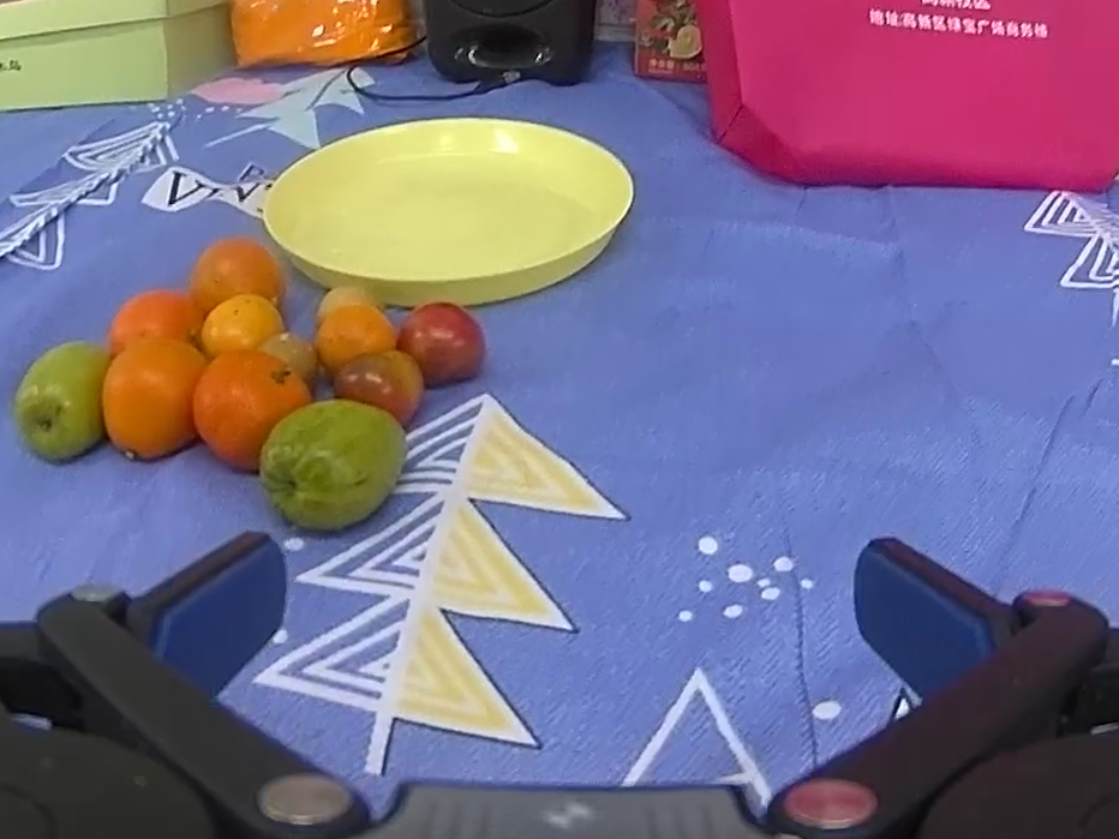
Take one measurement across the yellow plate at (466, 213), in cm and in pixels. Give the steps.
Real span ≈ 19.1 cm
Edge pixels: (264, 216), (628, 208)
Span in pixels = √((628 - 264)² + (216 - 208)²) = 364 px
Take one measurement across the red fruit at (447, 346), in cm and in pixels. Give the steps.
Real span ≈ 3.4 cm
Edge pixels: (416, 310), (472, 376)
Span in pixels = √((472 - 416)² + (376 - 310)²) = 87 px
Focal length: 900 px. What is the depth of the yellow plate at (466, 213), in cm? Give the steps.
Depth = focal length · real span / span in pixels = 900 · 19.1 / 364 = 47.2 cm
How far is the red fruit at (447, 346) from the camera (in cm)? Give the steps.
Depth = focal length · real span / span in pixels = 900 · 3.4 / 87 = 35.2 cm
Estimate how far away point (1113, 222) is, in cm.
48.0
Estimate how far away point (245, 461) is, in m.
0.293
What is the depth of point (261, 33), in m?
0.691
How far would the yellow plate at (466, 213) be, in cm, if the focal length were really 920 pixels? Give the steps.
Depth = focal length · real span / span in pixels = 920 · 19.1 / 364 = 48.3 cm
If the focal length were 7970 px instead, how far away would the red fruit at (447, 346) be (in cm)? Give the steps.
Depth = focal length · real span / span in pixels = 7970 · 3.4 / 87 = 311.5 cm
